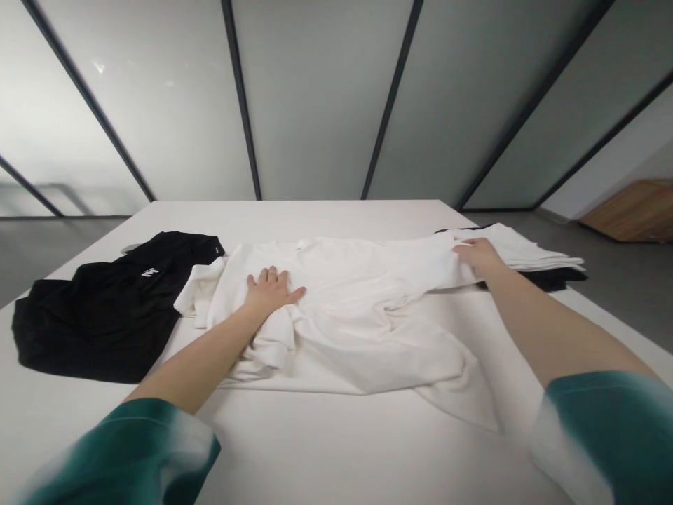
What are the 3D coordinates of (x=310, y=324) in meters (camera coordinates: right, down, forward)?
(-0.047, 0.161, 0.363)

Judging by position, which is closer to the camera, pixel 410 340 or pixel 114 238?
pixel 410 340

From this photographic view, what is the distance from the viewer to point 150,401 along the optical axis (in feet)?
0.670

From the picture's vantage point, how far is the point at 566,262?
1.753ft

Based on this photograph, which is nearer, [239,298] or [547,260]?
[239,298]

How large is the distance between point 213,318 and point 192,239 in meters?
0.378

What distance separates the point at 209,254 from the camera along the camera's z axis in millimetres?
538

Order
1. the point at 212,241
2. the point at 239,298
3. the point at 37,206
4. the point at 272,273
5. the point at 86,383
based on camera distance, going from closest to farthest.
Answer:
1. the point at 86,383
2. the point at 239,298
3. the point at 272,273
4. the point at 212,241
5. the point at 37,206

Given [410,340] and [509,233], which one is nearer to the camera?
[410,340]

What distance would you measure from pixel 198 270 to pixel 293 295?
21.2cm

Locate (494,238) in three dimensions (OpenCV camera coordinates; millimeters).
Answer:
(380, -44, 618)

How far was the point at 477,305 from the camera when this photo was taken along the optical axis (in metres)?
0.513

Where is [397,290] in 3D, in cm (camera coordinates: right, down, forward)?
(12.7, 11.1, 50.6)

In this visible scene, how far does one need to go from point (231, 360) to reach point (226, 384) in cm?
4.3

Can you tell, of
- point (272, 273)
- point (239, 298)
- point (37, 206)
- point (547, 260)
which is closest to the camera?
point (239, 298)

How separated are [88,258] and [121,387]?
0.491 m

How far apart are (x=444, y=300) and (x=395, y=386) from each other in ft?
0.856

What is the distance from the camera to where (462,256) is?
20.94 inches

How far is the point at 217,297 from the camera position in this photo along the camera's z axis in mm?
407

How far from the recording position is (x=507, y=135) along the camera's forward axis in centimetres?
191.1

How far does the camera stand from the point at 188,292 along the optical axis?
0.379 meters

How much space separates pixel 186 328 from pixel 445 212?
918 millimetres

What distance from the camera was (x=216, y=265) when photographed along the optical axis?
0.465 meters
